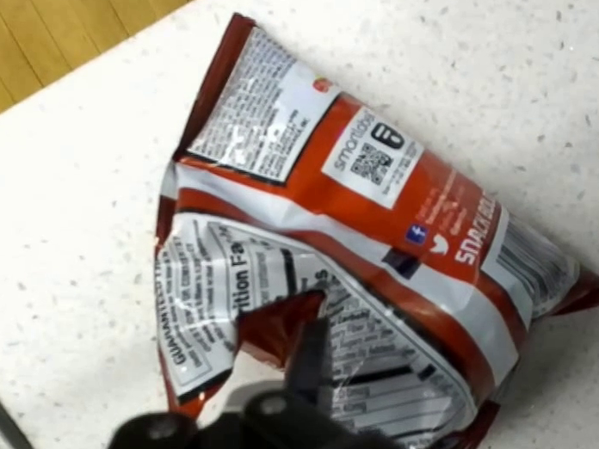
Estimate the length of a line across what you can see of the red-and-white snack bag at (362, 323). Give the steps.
Real size ≈ 12.3 cm
Opposite edges: (164, 179), (492, 418)
Size in the image = √((492 − 164)² + (418 − 179)²) = 406 px
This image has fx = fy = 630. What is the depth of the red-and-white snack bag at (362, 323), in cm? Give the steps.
Depth = focal length × real size / size in the image = 630 × 12.3 / 406 = 19.1 cm
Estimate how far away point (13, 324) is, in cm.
23.8
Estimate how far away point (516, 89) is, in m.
0.212
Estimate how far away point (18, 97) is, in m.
1.111
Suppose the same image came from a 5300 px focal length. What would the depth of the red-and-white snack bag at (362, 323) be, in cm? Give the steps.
Depth = focal length × real size / size in the image = 5300 × 12.3 / 406 = 160.6 cm
